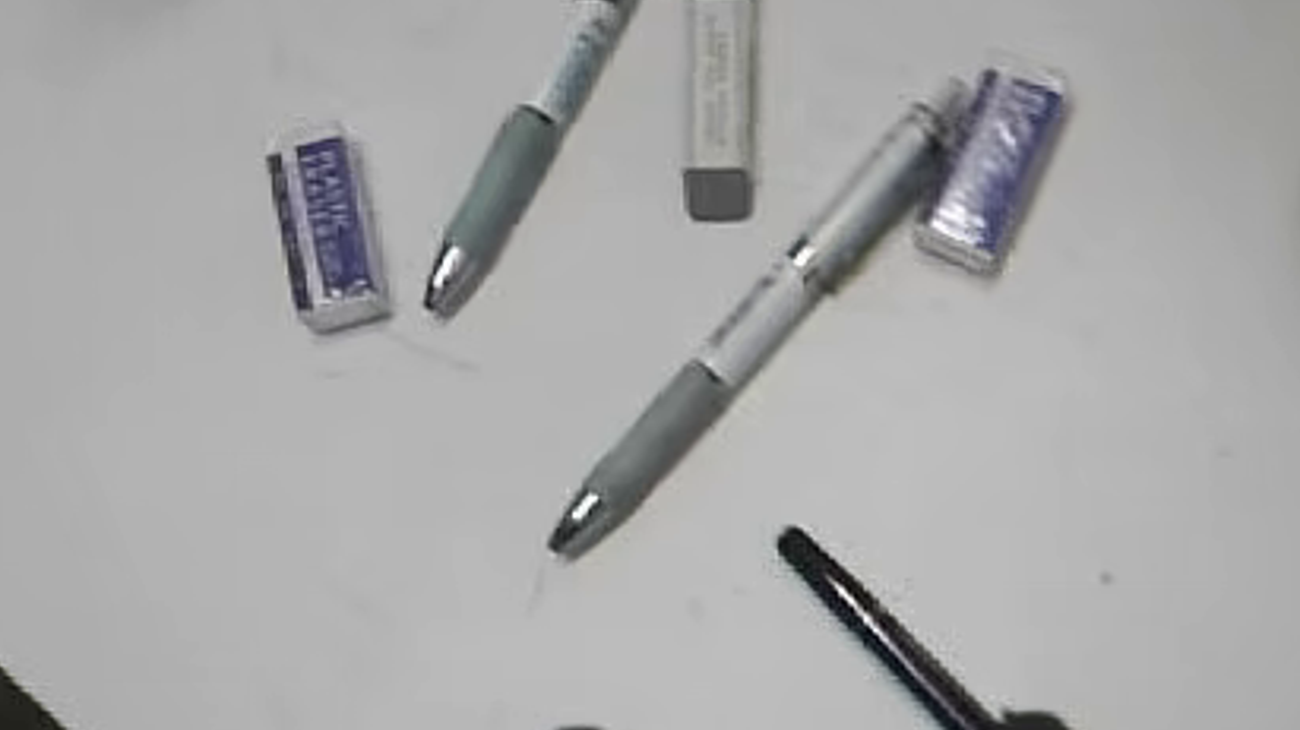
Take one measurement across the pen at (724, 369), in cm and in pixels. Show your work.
Real span ≈ 14.0 cm
Opposite edges: (562, 554), (964, 99)
Apparent span = √((964 - 562)² + (554 - 99)²) = 607 px
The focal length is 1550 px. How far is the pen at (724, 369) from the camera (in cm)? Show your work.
Distance = focal length · real span / apparent span = 1550 · 14.0 / 607 = 35.7 cm
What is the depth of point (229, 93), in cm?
38.9
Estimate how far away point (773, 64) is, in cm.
37.3
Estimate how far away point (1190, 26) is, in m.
0.362
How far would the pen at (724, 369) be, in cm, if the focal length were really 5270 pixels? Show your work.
Distance = focal length · real span / apparent span = 5270 · 14.0 / 607 = 121.5 cm
